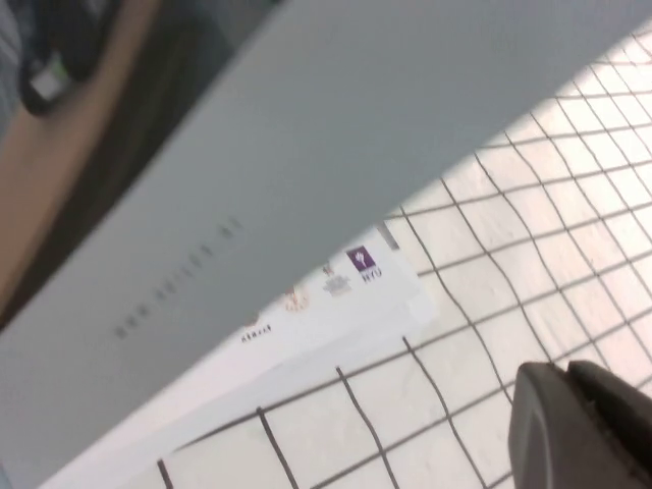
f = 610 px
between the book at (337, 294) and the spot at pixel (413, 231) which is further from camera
The spot at pixel (413, 231).
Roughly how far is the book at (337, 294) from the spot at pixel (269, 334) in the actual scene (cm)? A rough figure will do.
About 6 centimetres.
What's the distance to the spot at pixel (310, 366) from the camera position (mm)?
About 331 millimetres.
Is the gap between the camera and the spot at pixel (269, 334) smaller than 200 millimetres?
Nope.
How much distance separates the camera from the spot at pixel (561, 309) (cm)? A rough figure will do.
About 47 centimetres.
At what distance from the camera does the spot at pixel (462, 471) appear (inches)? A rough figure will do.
About 14 inches.
